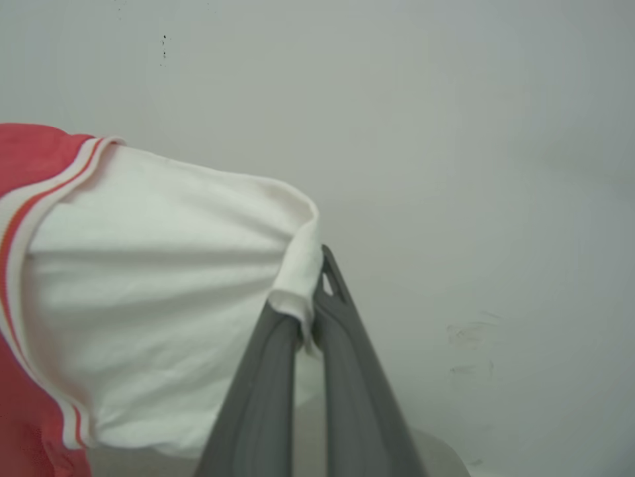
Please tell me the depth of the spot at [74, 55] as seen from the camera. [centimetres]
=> 52.6 centimetres
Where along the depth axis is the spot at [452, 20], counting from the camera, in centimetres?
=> 46.2 centimetres
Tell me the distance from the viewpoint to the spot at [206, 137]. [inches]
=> 22.1 inches
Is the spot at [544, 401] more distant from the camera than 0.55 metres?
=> yep
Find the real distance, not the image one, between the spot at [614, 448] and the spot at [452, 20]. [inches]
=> 40.2 inches
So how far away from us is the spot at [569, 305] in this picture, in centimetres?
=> 61.8 centimetres
